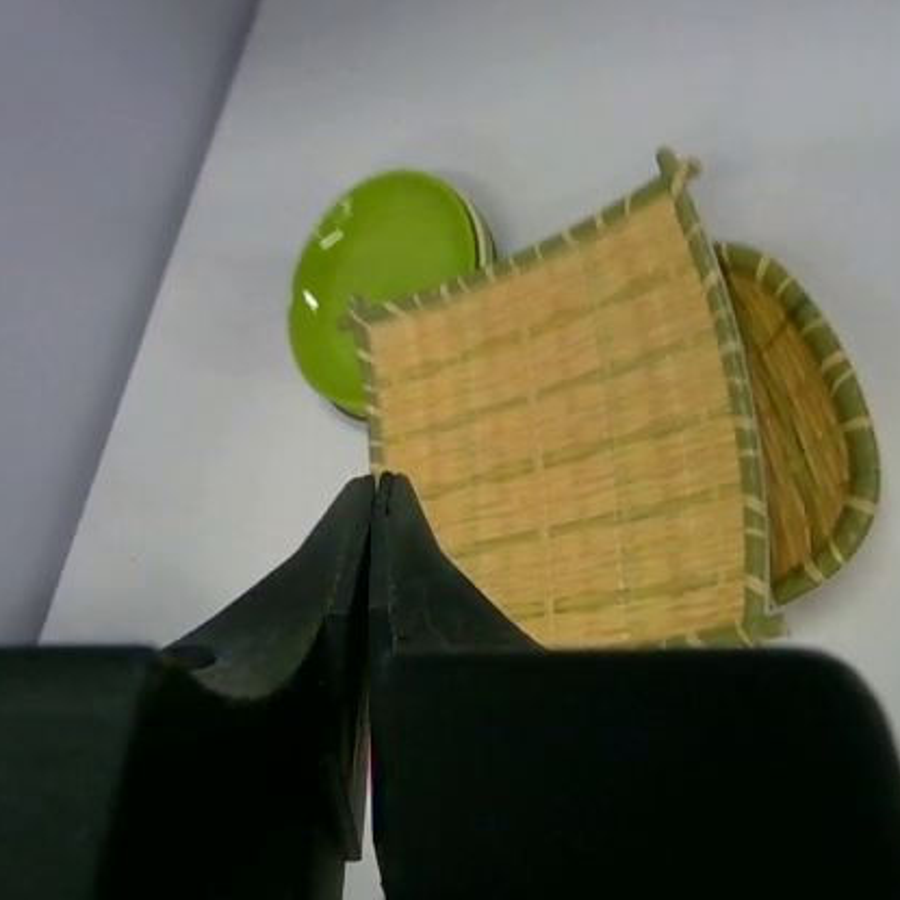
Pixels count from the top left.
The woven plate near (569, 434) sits 27.9 cm from the gripper's fingertips.
